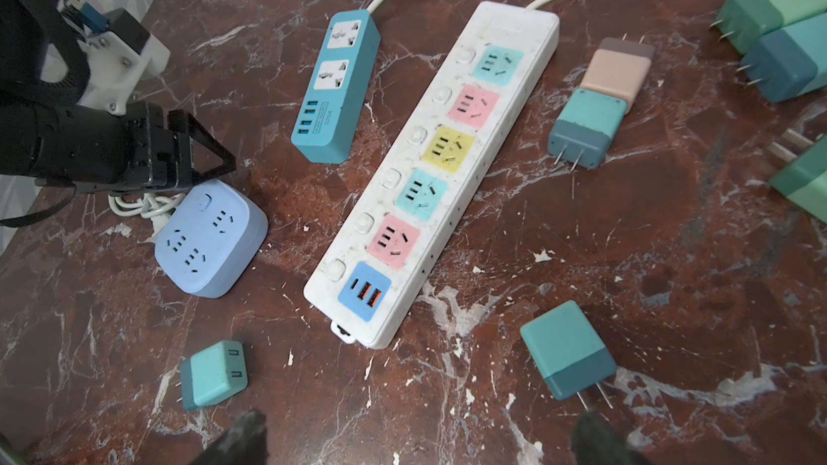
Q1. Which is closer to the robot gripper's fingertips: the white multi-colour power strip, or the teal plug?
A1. the white multi-colour power strip

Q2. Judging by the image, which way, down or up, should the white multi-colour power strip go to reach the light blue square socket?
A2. down

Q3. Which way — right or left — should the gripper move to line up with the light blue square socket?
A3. left

